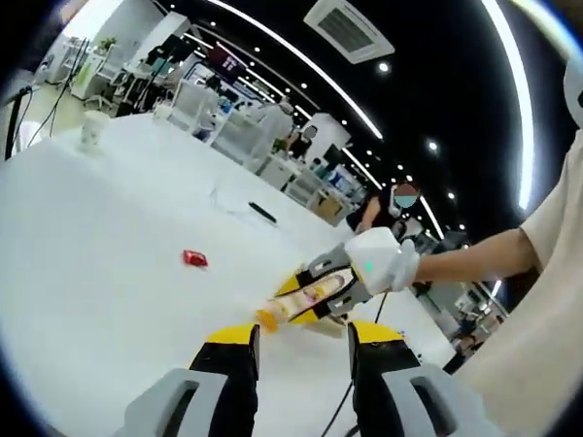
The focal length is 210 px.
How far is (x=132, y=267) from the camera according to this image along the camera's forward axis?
21.8 centimetres

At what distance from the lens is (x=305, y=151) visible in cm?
435.9

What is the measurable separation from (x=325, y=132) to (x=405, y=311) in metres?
5.40

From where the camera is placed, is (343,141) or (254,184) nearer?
(254,184)

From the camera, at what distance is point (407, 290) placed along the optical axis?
157.0cm

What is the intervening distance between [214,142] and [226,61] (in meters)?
1.37

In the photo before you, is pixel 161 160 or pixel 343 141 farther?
pixel 343 141

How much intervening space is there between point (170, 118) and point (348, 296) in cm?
223.2

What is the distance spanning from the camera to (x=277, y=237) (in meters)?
0.65

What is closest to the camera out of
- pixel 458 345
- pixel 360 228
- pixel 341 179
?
pixel 360 228

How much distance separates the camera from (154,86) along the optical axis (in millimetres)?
2648

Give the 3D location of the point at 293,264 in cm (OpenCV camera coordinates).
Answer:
(0.6, 13.1, 57.5)

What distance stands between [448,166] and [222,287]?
4436mm

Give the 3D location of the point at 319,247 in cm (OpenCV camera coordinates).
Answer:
(11.7, 12.2, 86.5)

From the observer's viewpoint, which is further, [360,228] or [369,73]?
[369,73]

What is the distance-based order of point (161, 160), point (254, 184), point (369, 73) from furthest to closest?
1. point (369, 73)
2. point (254, 184)
3. point (161, 160)

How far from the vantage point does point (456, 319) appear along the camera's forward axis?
3388mm

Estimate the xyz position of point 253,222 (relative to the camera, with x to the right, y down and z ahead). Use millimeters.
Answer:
(-116, 13, 617)

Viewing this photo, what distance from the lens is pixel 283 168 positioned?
299.6cm

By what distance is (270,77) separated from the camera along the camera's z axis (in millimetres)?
5084

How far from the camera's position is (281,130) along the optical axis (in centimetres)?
215.5

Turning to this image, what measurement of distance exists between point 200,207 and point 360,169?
555.1cm

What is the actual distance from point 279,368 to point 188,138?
1020mm
